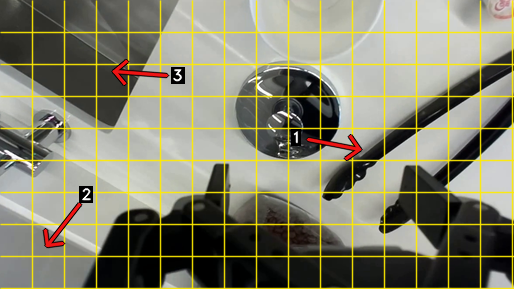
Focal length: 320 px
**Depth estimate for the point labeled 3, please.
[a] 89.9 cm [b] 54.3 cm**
[b]

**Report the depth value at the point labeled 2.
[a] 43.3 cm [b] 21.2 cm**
[a]

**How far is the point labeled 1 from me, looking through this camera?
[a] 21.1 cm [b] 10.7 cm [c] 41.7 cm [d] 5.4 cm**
[c]

